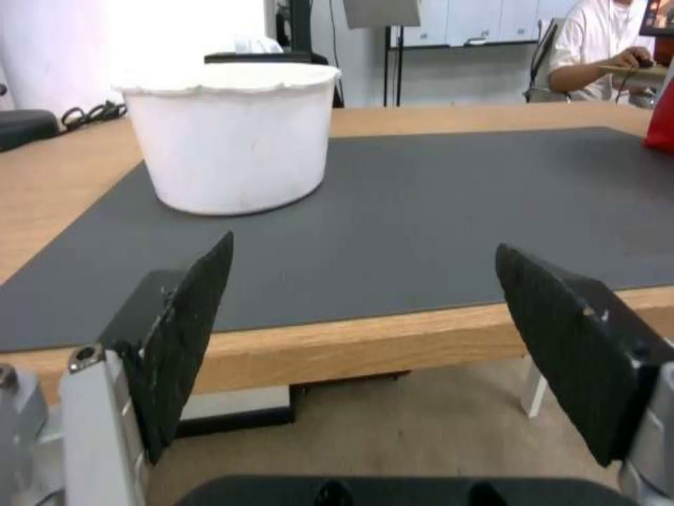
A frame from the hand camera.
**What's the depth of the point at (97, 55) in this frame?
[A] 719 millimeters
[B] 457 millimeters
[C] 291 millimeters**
A

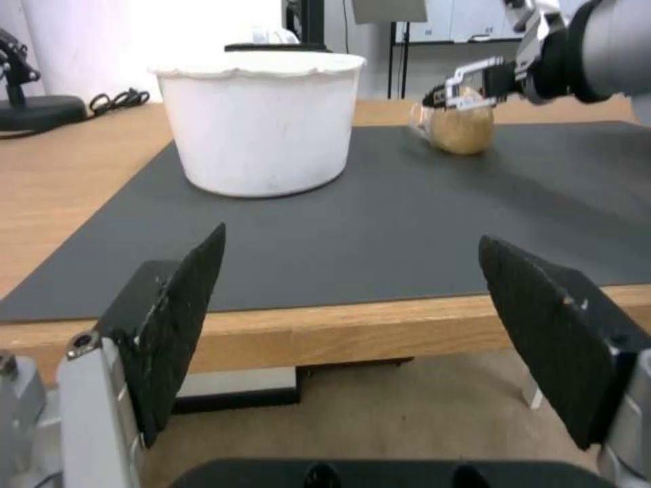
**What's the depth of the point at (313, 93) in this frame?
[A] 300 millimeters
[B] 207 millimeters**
A

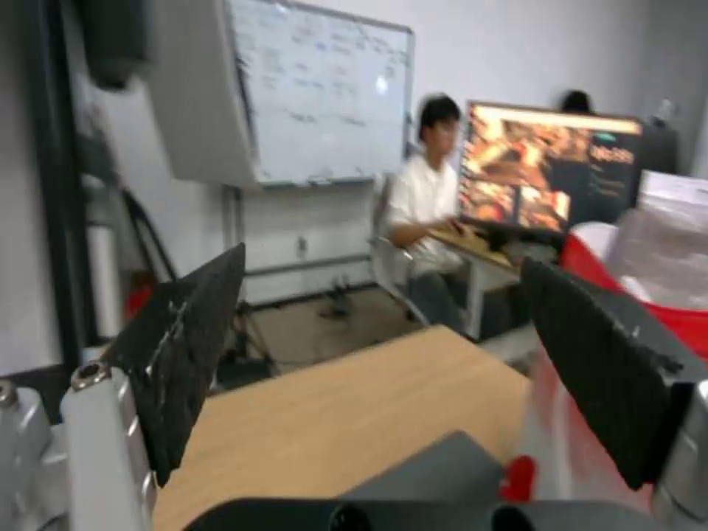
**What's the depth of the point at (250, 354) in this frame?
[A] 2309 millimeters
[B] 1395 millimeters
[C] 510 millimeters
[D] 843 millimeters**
A

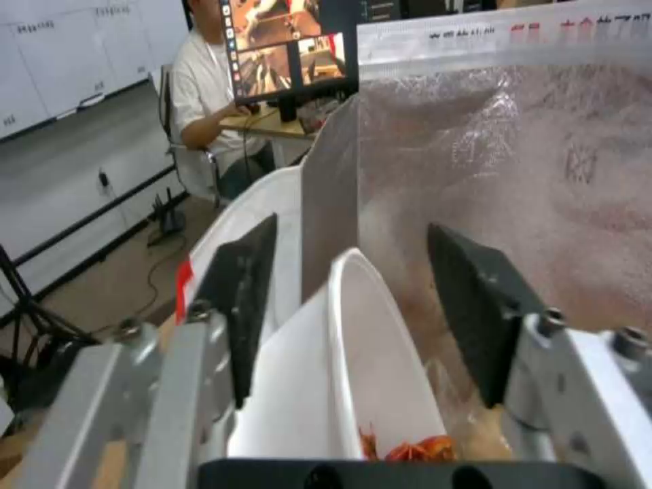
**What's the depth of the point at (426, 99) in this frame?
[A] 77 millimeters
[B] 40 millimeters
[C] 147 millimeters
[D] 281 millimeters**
D

